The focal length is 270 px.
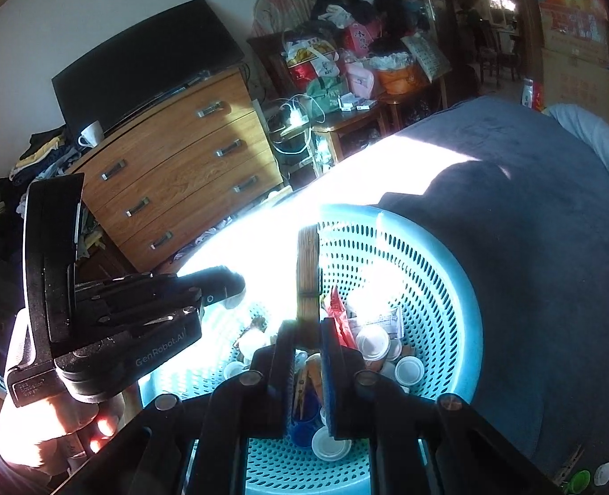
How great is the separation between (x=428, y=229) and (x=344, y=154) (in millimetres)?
980

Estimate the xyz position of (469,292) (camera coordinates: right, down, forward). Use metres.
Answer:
(0.150, 0.040, 0.215)

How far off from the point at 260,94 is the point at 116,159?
849 millimetres

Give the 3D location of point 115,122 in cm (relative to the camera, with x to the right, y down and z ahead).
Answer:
(-78.7, -52.7, 85.7)

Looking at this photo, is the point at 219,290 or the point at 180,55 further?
the point at 180,55

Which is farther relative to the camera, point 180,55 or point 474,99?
point 180,55

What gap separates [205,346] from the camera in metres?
0.343

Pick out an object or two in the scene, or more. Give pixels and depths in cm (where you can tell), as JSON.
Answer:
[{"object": "dark blue blanket", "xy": [552, 265]}, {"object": "wooden clothespin", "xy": [308, 278], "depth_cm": 12.3}]

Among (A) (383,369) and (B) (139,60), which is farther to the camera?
(B) (139,60)

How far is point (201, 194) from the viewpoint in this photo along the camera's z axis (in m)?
1.076

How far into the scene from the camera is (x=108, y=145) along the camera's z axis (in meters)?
0.767

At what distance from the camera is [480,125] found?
2.124ft

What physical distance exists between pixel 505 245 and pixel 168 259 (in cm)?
119.5

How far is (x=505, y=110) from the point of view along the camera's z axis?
69.7 centimetres

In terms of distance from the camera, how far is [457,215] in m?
0.434

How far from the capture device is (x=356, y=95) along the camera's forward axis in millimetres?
1310

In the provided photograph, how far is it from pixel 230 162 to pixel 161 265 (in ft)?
1.773

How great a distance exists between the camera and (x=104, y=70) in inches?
31.42
